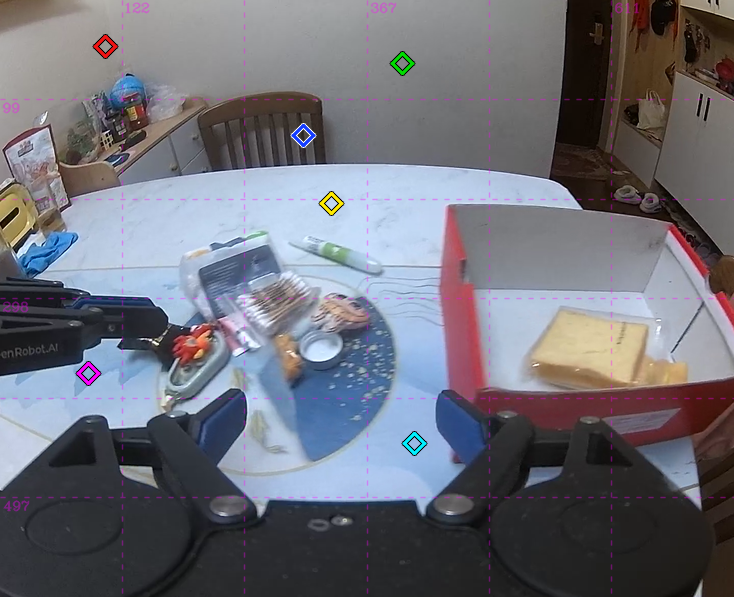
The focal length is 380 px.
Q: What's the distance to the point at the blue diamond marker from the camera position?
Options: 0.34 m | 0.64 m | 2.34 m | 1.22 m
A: 1.22 m
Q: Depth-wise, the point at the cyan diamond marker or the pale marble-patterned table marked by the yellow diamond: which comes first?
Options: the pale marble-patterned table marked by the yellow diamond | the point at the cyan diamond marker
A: the point at the cyan diamond marker
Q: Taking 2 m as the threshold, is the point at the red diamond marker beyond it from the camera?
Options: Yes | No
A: No
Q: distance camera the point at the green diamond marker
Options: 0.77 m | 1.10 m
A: 1.10 m
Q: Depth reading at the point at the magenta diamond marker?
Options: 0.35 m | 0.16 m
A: 0.35 m
